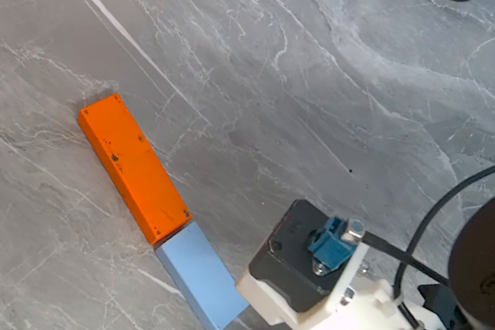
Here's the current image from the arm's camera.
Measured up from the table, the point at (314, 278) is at 11.1 centimetres.
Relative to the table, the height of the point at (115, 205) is 0.0 centimetres.
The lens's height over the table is 27.4 centimetres.
